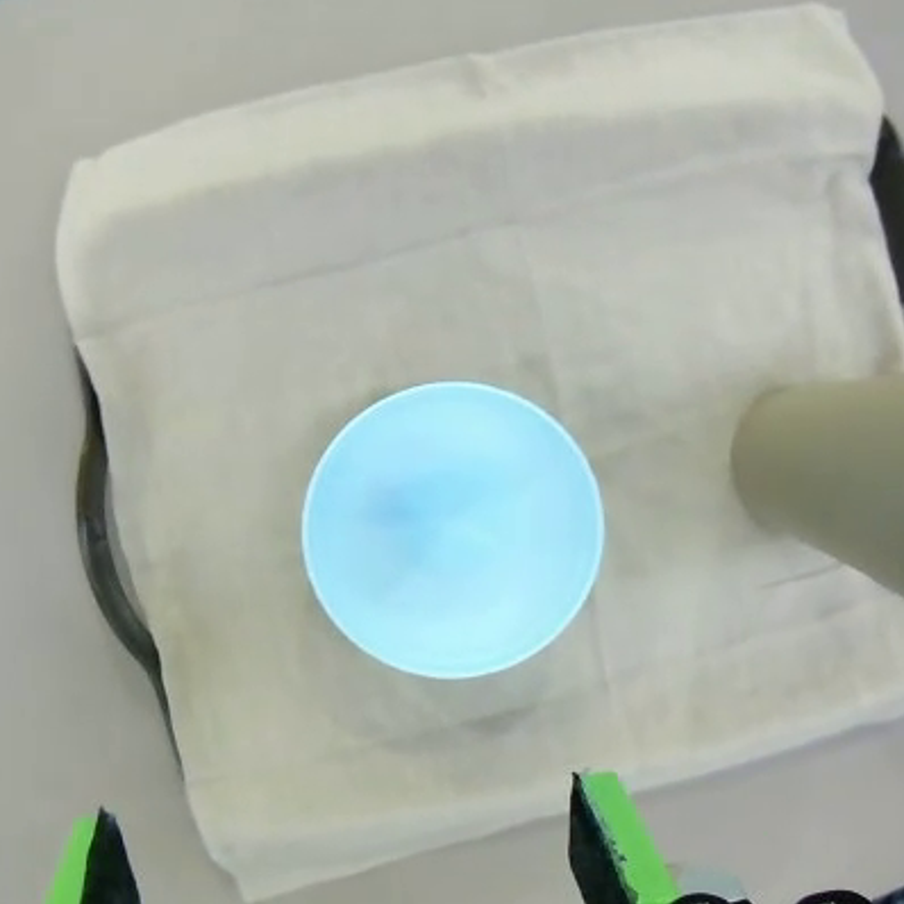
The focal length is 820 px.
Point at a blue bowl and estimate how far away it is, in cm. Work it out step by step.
Pixel: (453, 507)
Edges: (303, 530), (603, 530)
Size in pixels = 603 - 303 = 300 px
Real size ≈ 11.5 cm
Depth = focal length · real size / size in pixels = 820 · 11.5 / 300 = 31.4 cm
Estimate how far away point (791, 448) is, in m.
0.290
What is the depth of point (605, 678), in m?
0.369
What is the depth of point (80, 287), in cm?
32.4
